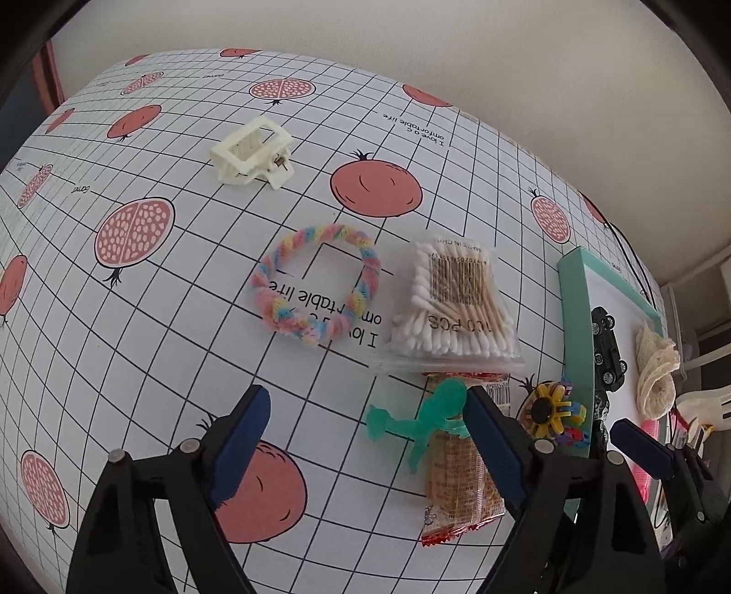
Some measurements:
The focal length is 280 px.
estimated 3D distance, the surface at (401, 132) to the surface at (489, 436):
0.259 meters
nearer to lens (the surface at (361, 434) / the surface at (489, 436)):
The surface at (489, 436)
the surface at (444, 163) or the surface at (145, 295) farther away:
The surface at (444, 163)
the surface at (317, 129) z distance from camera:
0.204 meters
